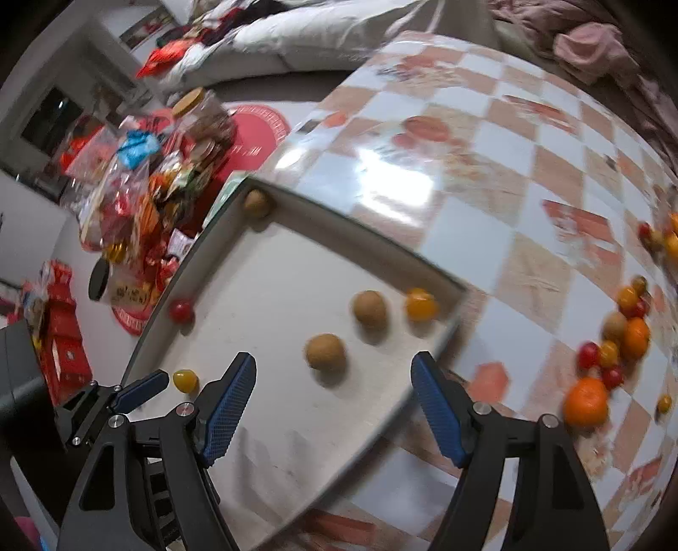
- proximity winner pixel (x=411, y=343) vs pixel (x=150, y=211): pixel (x=411, y=343)
- proximity winner pixel (x=473, y=390) vs pixel (x=443, y=239): pixel (x=473, y=390)
- proximity winner pixel (x=386, y=160) vs pixel (x=253, y=492): pixel (x=253, y=492)
- pixel (x=472, y=173) to pixel (x=411, y=343) dist (mm): 159
- pixel (x=472, y=173) distance to camera (mm): 193
